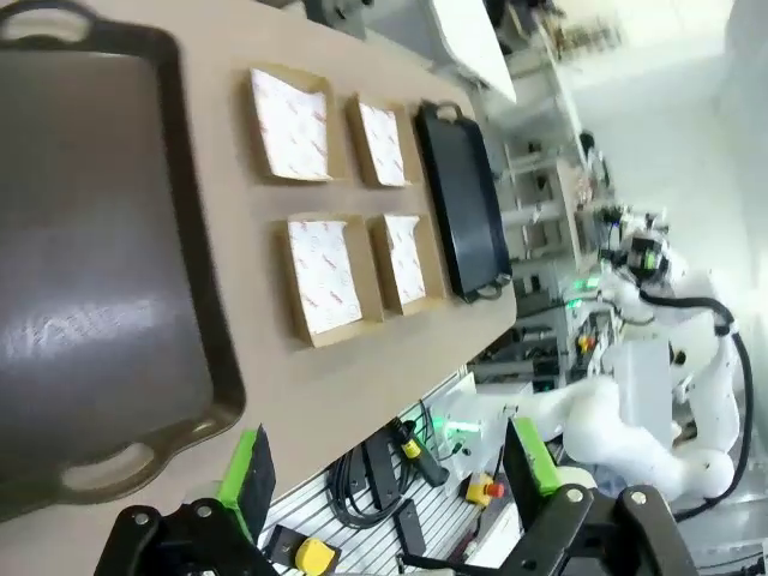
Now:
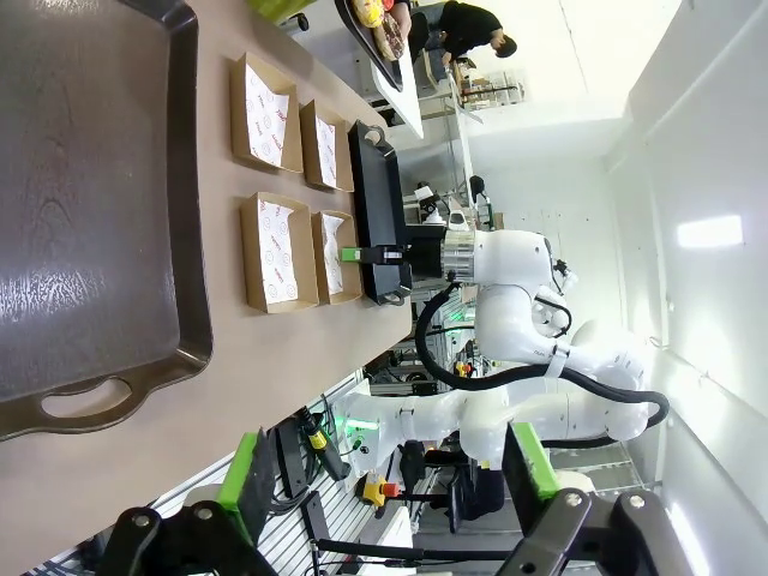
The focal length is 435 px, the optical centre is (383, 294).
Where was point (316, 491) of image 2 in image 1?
[410, 499]
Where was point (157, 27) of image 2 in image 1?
[139, 63]
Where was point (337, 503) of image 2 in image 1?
[436, 508]
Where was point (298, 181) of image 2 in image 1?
[353, 186]
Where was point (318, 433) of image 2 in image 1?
[411, 442]
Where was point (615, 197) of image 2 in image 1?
[728, 142]
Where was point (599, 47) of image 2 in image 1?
out of view
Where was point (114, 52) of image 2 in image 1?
[88, 108]
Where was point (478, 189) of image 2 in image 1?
[588, 145]
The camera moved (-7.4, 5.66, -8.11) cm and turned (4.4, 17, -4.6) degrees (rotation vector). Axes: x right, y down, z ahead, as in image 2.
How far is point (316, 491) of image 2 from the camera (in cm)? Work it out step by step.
Same point in image 1: (410, 499)
Lens distortion: too large to triangulate
Estimated depth: about 85.7 cm
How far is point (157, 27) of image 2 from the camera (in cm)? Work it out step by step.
Same point in image 1: (139, 63)
Lens distortion: too large to triangulate
Estimated depth: about 35.1 cm
